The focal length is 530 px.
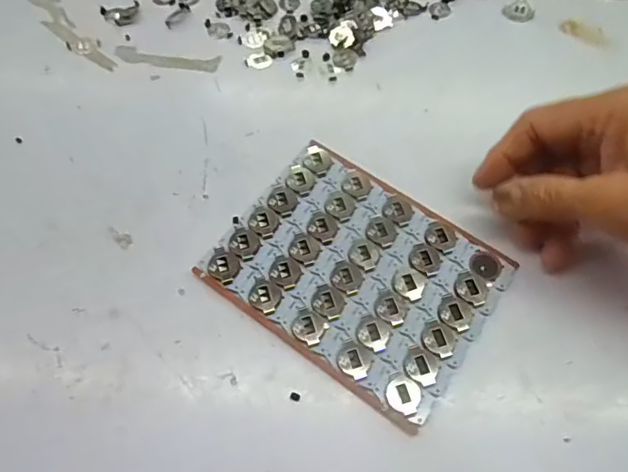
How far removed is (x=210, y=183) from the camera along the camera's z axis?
0.334m

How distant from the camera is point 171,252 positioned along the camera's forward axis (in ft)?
1.018

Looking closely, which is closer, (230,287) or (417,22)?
(230,287)

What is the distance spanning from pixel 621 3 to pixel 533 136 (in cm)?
20.9

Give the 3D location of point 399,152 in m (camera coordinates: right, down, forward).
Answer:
(0.057, -0.055, 0.351)

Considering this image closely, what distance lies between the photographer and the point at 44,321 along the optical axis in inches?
11.54

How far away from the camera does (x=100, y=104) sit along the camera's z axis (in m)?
0.357

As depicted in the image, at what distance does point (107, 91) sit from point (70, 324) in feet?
0.539

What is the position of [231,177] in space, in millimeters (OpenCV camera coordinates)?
(-53, -37, 336)

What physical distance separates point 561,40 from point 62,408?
40.9 cm

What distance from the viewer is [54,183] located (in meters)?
0.331

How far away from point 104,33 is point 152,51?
0.136 ft

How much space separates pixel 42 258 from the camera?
0.310 m

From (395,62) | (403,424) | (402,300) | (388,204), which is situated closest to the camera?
(403,424)

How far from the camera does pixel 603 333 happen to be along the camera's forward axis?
293 mm

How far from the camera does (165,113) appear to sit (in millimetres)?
356

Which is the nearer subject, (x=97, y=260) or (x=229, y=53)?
(x=97, y=260)

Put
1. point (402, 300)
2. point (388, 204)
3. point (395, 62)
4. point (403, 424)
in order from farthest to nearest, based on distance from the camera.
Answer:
point (395, 62) > point (388, 204) > point (402, 300) > point (403, 424)

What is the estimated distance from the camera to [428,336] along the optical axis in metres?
0.284

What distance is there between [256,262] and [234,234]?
2.2cm

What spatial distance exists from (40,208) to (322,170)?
175 millimetres

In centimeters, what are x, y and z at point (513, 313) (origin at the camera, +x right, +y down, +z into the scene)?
(11.1, 4.3, 29.6)

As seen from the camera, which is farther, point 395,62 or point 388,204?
point 395,62
